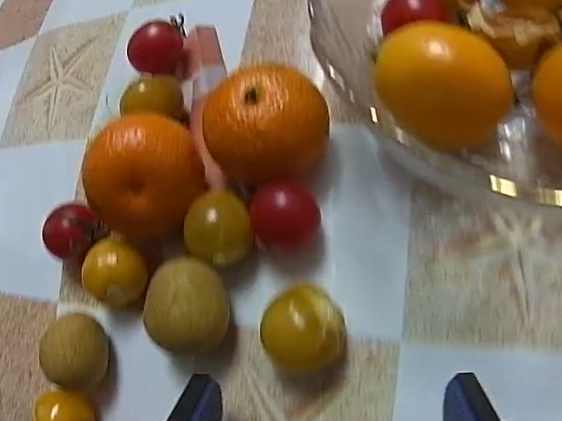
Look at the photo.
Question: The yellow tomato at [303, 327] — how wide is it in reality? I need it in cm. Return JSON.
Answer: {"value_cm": 2.2}

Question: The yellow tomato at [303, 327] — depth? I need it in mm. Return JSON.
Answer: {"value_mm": 118}

